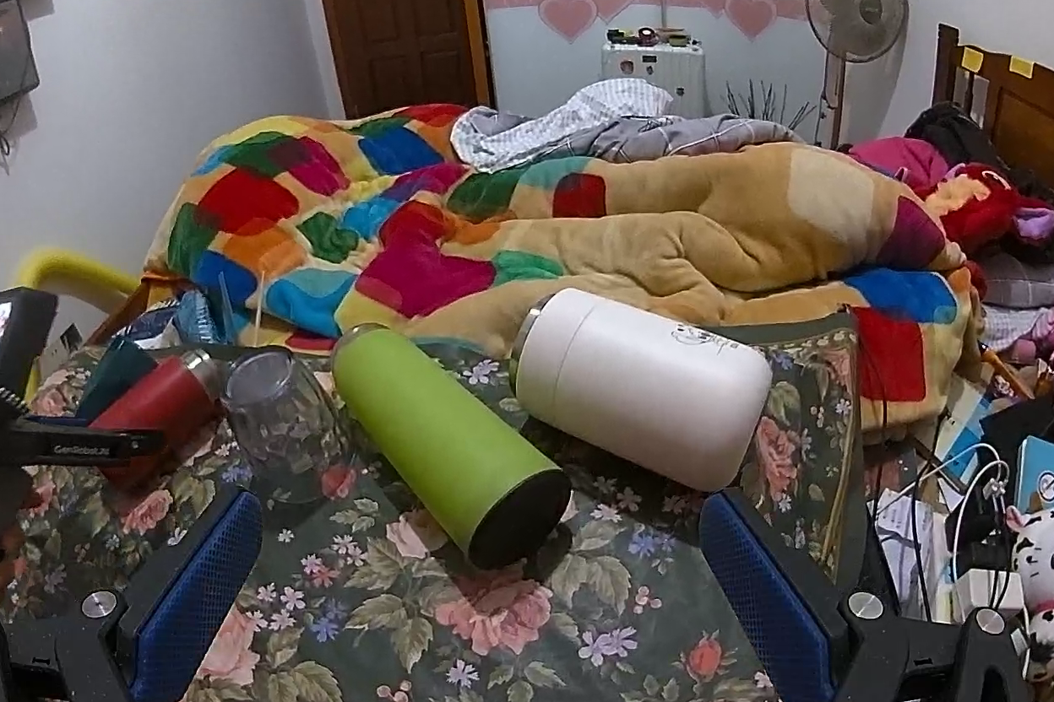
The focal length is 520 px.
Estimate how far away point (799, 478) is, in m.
0.321
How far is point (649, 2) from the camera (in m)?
1.634
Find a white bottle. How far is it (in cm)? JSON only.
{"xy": [663, 393], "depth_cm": 24.9}
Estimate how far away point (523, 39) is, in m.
1.851
